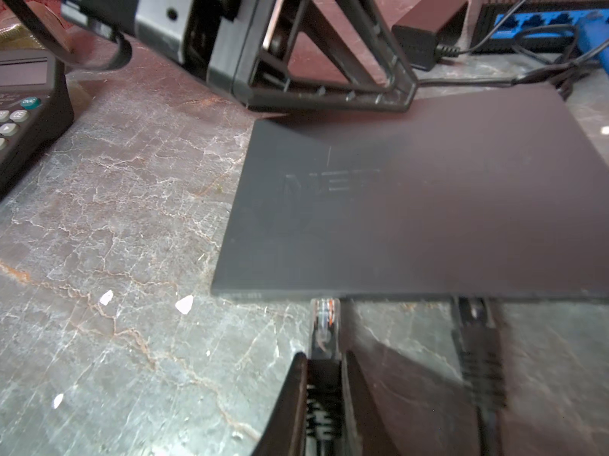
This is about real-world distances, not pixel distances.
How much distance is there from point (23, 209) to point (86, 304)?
11.9cm

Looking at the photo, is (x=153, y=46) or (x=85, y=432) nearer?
(x=153, y=46)

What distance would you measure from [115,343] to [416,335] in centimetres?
14.2

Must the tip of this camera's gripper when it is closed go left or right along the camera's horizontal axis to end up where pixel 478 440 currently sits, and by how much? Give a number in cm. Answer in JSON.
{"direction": "right", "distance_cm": 5.4}

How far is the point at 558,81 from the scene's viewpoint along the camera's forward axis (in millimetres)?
137

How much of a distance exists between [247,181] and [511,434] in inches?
5.64

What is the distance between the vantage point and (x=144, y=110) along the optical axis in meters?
0.244

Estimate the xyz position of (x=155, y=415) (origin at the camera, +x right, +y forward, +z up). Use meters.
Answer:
(-0.062, 0.113, -0.073)

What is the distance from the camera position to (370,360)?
0.341 feet

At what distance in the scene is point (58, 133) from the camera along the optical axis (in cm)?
24.7

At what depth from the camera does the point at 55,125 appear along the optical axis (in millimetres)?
244

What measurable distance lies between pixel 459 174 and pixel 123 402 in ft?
0.580

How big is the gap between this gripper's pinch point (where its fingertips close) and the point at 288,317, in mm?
29

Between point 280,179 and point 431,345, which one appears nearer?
point 431,345

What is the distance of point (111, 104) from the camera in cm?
26.3

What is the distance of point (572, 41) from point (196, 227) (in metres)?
0.264

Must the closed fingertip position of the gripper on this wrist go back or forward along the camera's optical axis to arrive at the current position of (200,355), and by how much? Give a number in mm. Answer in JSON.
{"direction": "forward", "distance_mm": 26}

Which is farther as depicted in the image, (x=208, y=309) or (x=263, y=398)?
(x=208, y=309)

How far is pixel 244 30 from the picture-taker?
8.7 centimetres

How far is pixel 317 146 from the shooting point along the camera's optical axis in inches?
5.47

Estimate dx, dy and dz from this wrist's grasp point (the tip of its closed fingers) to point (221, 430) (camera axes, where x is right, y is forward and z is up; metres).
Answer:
(-0.037, 0.009, -0.026)

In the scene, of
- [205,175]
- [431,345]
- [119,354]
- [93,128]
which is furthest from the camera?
[93,128]

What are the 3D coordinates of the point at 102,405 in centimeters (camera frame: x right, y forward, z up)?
(-8.8, 12.1, -7.3)

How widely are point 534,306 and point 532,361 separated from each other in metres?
0.021

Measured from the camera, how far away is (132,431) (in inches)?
4.43

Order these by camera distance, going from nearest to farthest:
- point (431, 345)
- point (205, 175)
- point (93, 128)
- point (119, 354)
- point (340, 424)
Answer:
point (340, 424) → point (431, 345) → point (119, 354) → point (205, 175) → point (93, 128)

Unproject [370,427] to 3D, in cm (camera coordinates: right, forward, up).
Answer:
(1.6, 6.2, -4.5)
